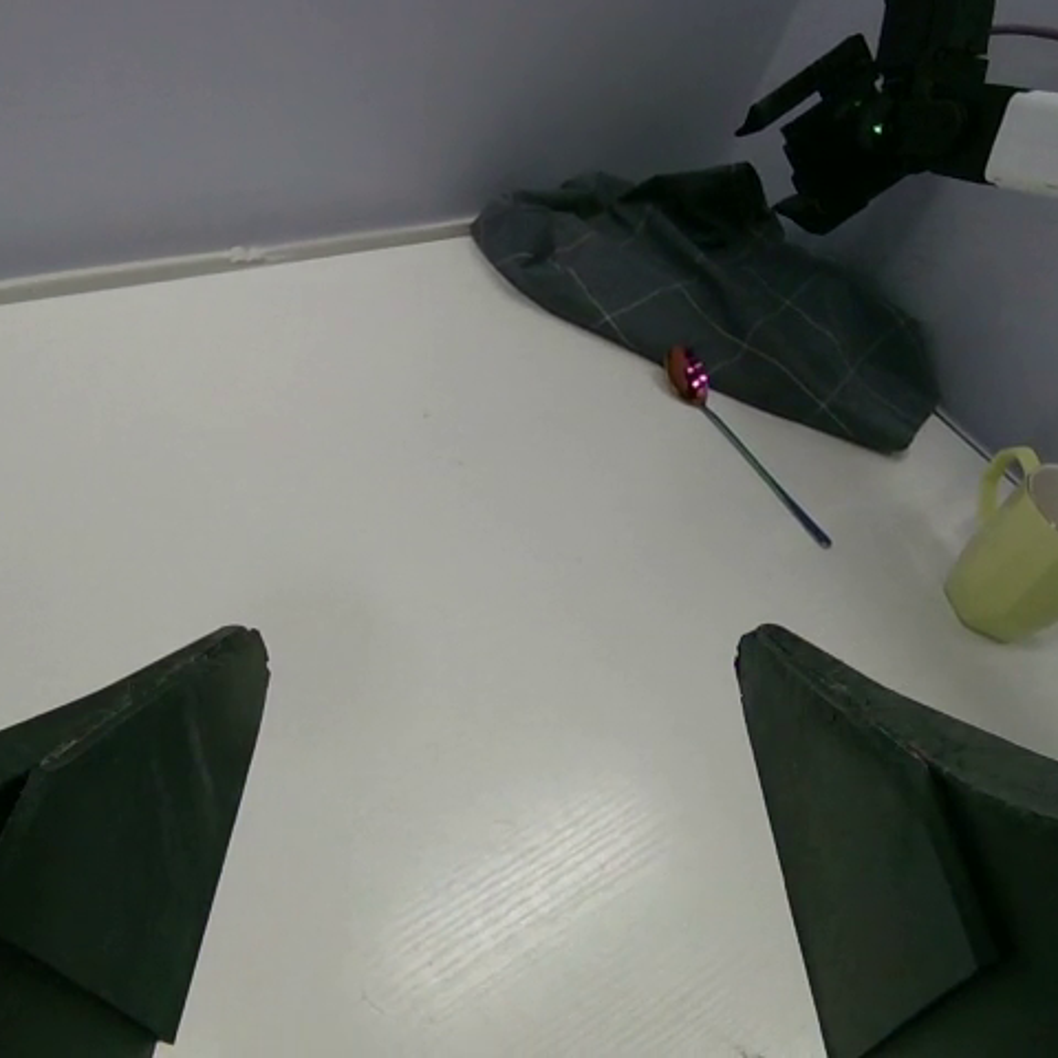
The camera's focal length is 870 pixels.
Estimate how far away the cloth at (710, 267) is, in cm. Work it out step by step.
Actual span ≈ 40.0 cm
Edge pixels: (545, 191), (931, 370)
Apparent span = sqrt((931 - 545)^2 + (370 - 191)^2) = 425 px
Distance from the camera = focal length * actual span / apparent span = 870 * 40.0 / 425 = 81.9 cm
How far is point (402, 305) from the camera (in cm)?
68.3
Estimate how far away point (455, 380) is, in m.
0.639
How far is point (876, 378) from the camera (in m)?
0.775
